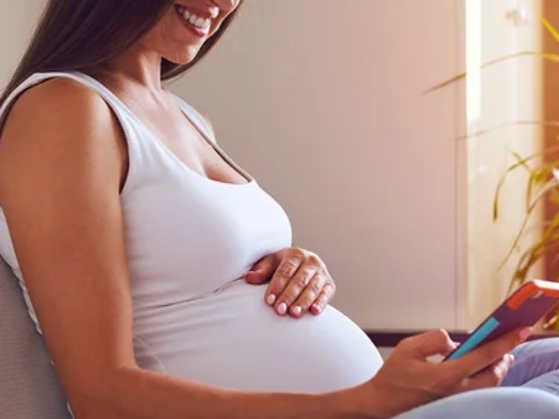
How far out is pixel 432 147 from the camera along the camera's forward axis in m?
2.07

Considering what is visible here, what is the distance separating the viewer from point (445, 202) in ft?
6.75

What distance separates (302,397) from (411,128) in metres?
1.11

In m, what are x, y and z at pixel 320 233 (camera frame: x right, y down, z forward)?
(0.08, 0.05, 2.12)

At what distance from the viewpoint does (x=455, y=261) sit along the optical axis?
2051mm

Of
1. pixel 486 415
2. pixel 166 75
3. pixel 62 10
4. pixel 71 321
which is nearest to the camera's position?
pixel 486 415

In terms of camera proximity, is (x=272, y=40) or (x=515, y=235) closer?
(x=272, y=40)

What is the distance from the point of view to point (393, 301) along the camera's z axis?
6.82 ft

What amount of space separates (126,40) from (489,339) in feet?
1.85

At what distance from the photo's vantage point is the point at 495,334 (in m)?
1.03

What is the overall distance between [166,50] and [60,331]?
20.5 inches

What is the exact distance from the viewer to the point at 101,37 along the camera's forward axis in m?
1.29

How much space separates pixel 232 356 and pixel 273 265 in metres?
0.18

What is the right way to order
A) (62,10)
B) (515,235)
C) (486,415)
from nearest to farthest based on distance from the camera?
(486,415) → (62,10) → (515,235)

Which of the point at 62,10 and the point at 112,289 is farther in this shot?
the point at 62,10

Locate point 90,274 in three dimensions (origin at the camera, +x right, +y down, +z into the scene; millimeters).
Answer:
(-188, 65, 1095)

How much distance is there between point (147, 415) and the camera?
105 centimetres

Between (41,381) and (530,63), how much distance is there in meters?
1.86

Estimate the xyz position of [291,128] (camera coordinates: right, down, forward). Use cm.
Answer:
(2, -16, 214)

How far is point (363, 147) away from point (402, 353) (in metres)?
1.12

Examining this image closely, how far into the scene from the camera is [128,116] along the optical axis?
125 cm

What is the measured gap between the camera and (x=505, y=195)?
98.5 inches

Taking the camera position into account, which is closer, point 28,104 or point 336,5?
point 28,104
